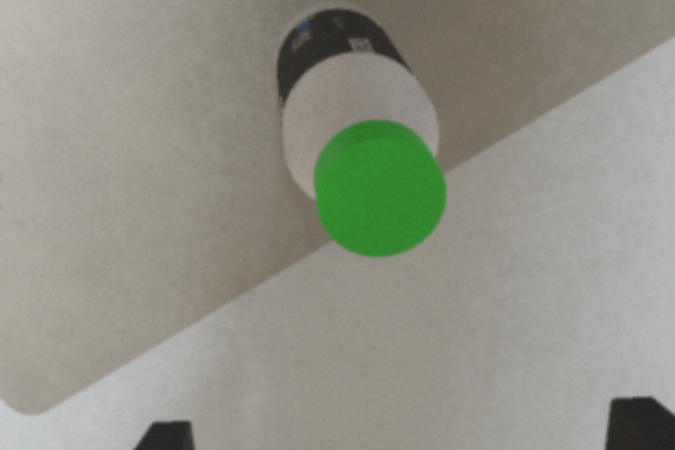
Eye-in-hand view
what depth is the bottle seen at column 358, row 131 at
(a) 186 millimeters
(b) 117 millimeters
a
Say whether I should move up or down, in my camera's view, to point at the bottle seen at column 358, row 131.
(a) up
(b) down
a
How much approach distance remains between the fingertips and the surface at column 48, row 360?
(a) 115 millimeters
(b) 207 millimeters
b
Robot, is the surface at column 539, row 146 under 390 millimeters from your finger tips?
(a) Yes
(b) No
a
